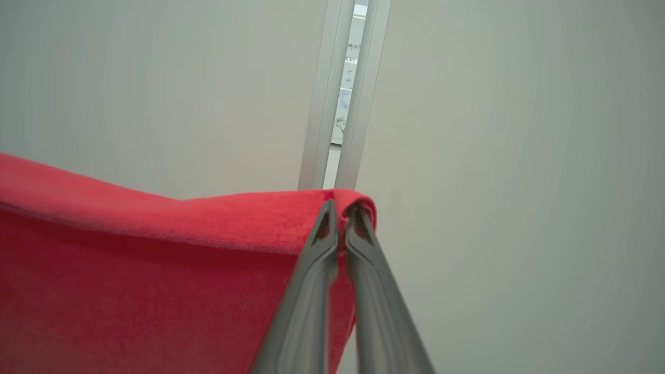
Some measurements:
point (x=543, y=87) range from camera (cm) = 38
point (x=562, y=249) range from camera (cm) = 39
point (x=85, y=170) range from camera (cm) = 40
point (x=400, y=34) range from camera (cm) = 37
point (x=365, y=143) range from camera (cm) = 38
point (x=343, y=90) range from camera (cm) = 37
